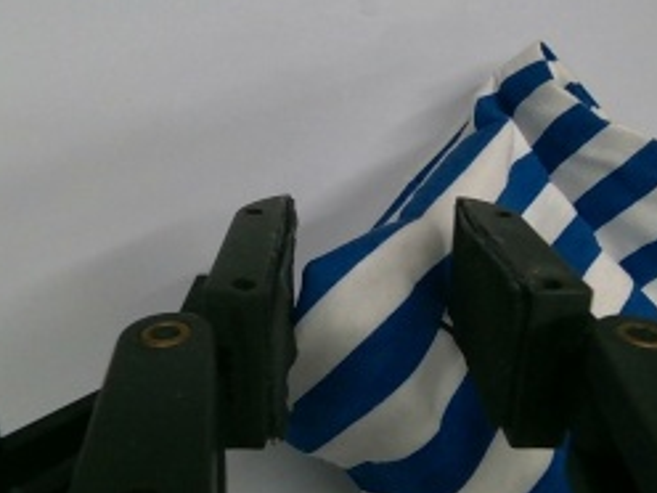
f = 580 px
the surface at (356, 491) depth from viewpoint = 12.9 cm
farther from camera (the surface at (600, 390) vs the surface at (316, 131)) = The surface at (316, 131)
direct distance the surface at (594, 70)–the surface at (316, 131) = 10.1 cm
